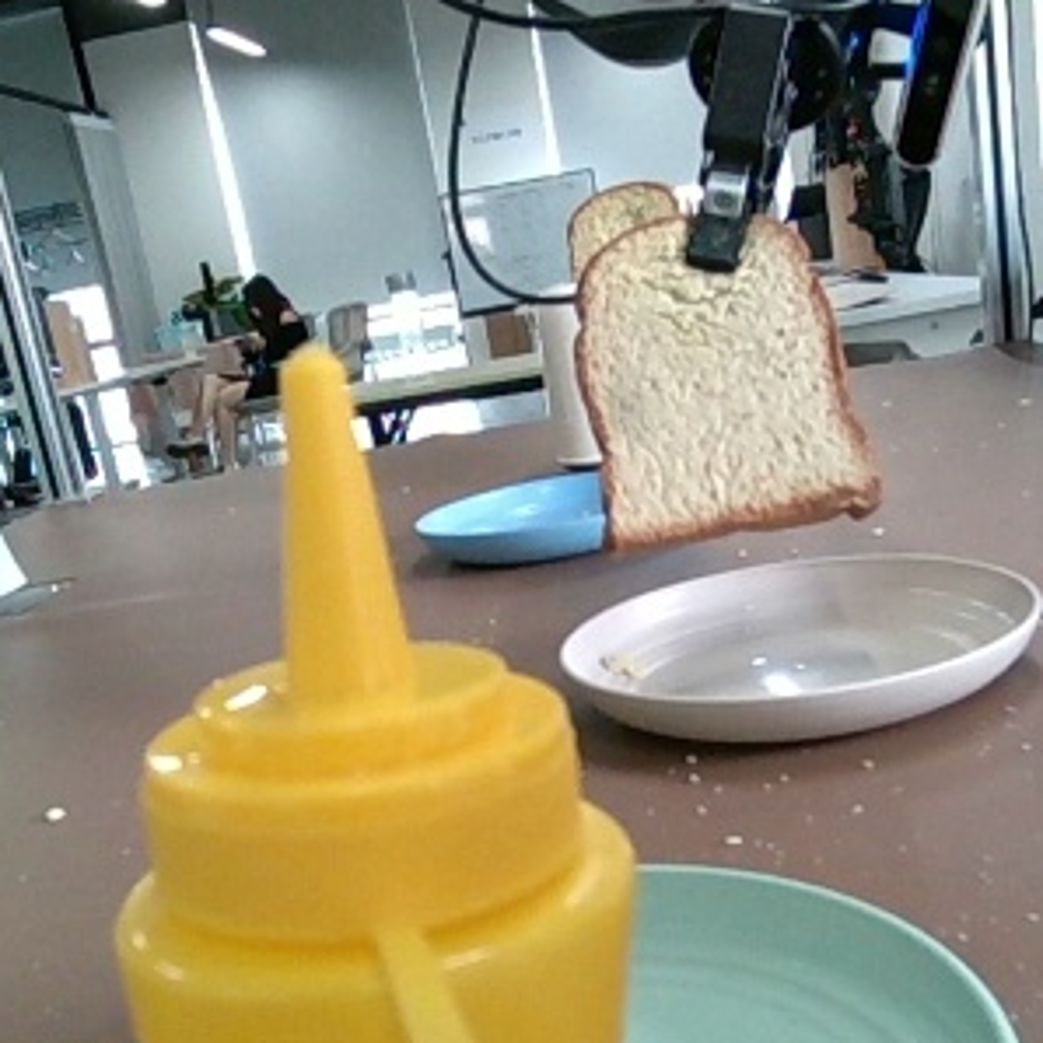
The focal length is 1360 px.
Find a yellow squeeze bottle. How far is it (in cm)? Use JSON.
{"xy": [372, 782], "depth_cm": 9.8}
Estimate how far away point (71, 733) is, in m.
0.690
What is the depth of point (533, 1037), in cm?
10.3
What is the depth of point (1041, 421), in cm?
108.3
